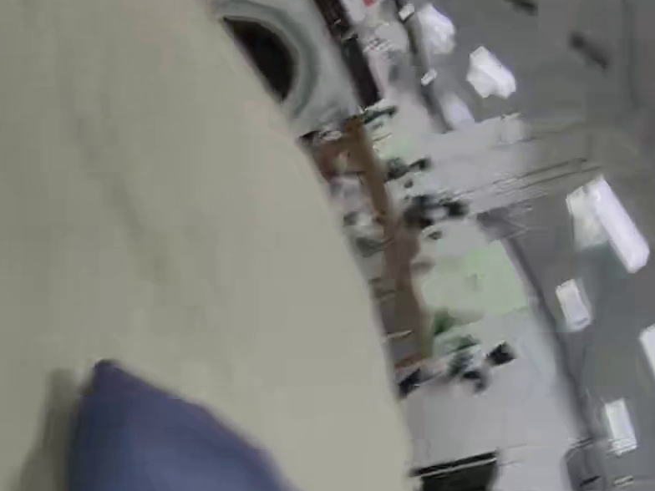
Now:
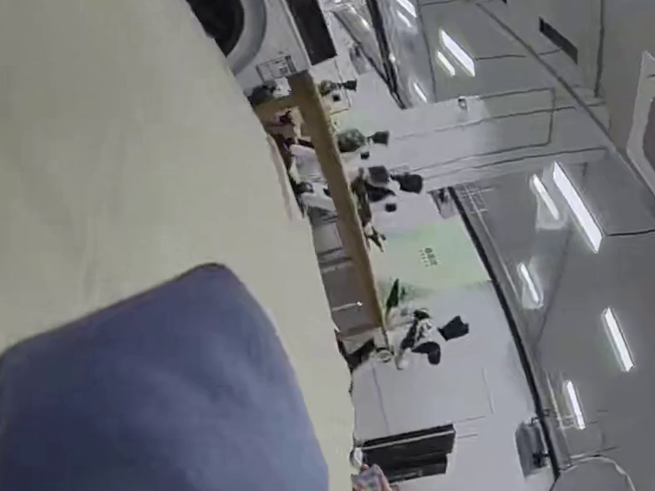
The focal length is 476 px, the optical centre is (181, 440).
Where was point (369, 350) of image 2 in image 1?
[417, 379]
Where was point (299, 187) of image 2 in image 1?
[347, 219]
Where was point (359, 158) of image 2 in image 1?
[403, 186]
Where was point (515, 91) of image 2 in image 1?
[551, 108]
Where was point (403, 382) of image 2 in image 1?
[450, 410]
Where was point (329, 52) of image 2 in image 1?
[377, 95]
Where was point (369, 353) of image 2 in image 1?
[417, 382]
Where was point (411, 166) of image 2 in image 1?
[454, 191]
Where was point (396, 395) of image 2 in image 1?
[444, 424]
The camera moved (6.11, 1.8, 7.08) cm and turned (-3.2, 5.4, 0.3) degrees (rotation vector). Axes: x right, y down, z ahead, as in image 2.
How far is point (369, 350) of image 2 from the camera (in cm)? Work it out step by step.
In image 1: (417, 379)
Lens distortion: too large to triangulate
Estimated depth ≈ 415.6 cm
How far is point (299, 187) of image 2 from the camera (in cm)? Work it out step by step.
In image 1: (347, 219)
Lens distortion: too large to triangulate
Estimated depth ≈ 408.4 cm
